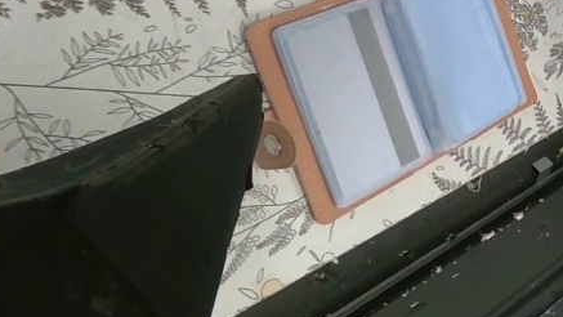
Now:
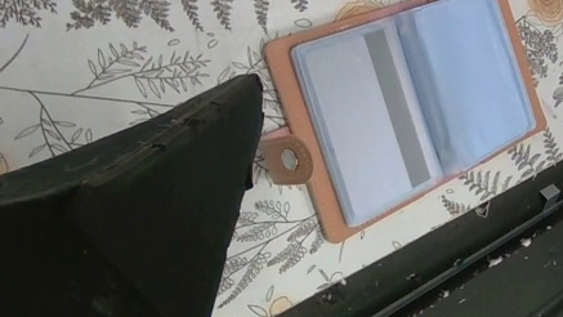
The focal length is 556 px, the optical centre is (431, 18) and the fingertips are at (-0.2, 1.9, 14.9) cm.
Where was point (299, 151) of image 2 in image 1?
[282, 136]
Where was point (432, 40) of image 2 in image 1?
[418, 17]
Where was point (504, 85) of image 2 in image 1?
[493, 61]
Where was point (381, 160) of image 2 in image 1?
[369, 140]
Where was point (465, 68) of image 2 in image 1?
[453, 45]
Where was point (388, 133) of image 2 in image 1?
[375, 113]
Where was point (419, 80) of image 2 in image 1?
[406, 59]
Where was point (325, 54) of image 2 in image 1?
[308, 35]
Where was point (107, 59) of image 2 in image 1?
[82, 49]
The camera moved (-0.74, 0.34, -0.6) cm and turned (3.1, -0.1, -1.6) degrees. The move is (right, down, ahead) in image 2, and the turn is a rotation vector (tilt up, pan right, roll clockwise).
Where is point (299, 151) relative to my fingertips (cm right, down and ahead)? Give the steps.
Match in image 1: (282, 136)
Lens distortion: small
Corrected for the turn = (282, 136) rotated by (-3.1, 0.1, 1.6) degrees = (277, 163)
Shift in x = 277 - 299 = -22 px
Pixels from centre = 277 - 431 = -154 px
Depth = (focal length · move right - pixels from centre · move ahead) / shift = (556 · (-0.74) - (-154) · (-0.6)) / (-22) = (-411.44 - 92.4) / (-22) = -503.84 / (-22) = 22.9 cm
Right of the camera = (x - centre x) · depth / focal length = (299 - 431) · 22.9 / 556 = -5.4 cm
Down from the camera = (y - centre y) · depth / focal length = (151 - 18) · 22.9 / 556 = 5.5 cm
Offset = (right, down, depth) - fingertips = (-5.4, 5.5, 22.9) - (-0.2, 1.9, 14.9) = (-5.2, 3.6, 8.0) cm
Between the fingers? no
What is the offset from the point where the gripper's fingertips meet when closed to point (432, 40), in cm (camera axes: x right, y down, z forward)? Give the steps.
Match in image 1: (418, 17)
Lens distortion: small
Corrected for the turn = (418, 17) rotated by (-3.1, 0.1, 1.6) degrees = (419, 47)
Shift in x = 419 - 432 = -13 px
Pixels from centre = 419 - 431 = -12 px
Depth = (focal length · move right - pixels from centre · move ahead) / shift = (556 · (-0.74) - (-12) · (-0.6)) / (-13) = (-411.44 - 7.2) / (-13) = -418.64 / (-13) = 32.2 cm
Right of the camera = (x - centre x) · depth / focal length = (432 - 431) · 32.2 / 556 = 0.1 cm
Down from the camera = (y - centre y) · depth / focal length = (40 - 18) · 32.2 / 556 = 1.3 cm
Offset = (right, down, depth) - fingertips = (0.1, 1.3, 32.2) - (-0.2, 1.9, 14.9) = (0.3, -0.6, 17.3) cm
Between the fingers? no
